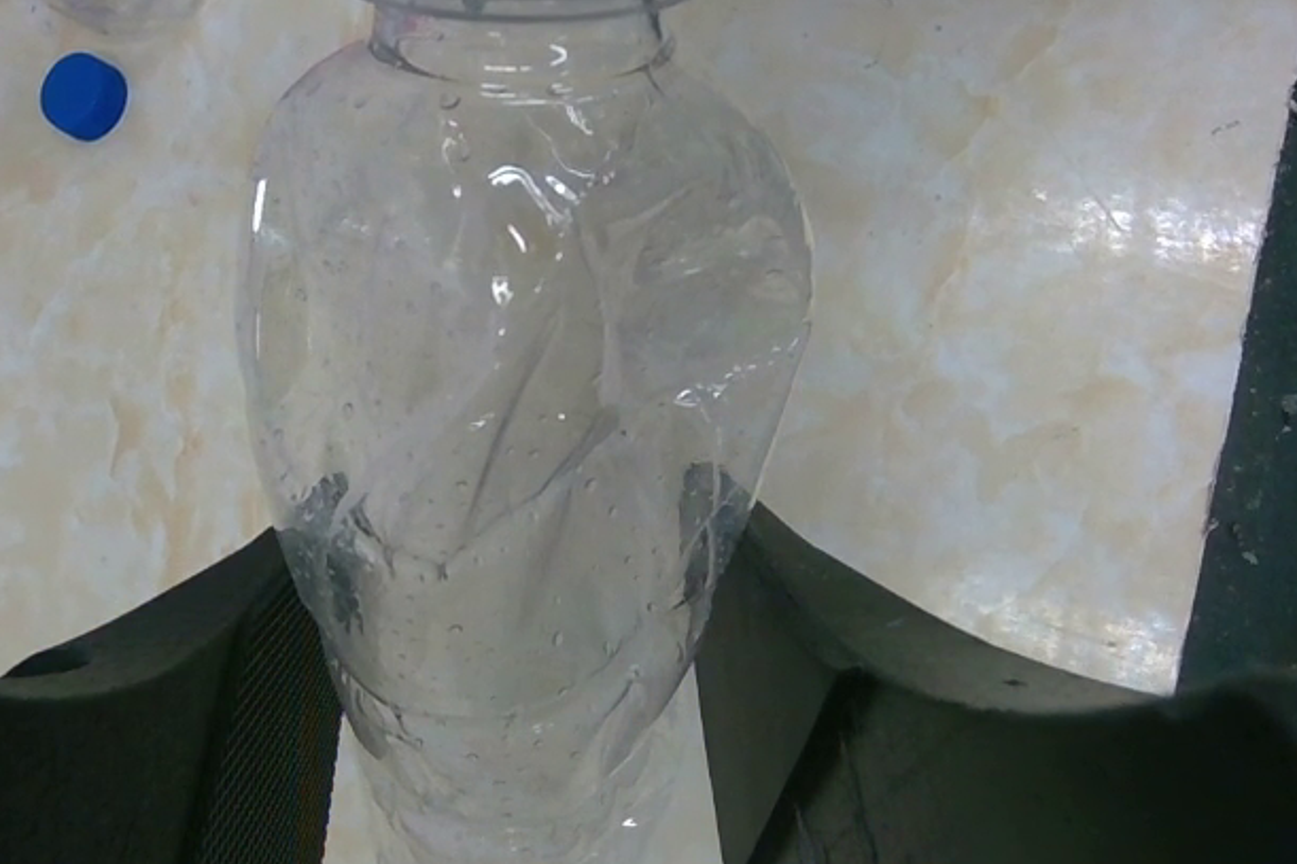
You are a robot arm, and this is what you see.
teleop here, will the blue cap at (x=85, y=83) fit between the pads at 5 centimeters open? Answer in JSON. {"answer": true}
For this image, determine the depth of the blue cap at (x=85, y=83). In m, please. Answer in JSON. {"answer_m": 0.328}
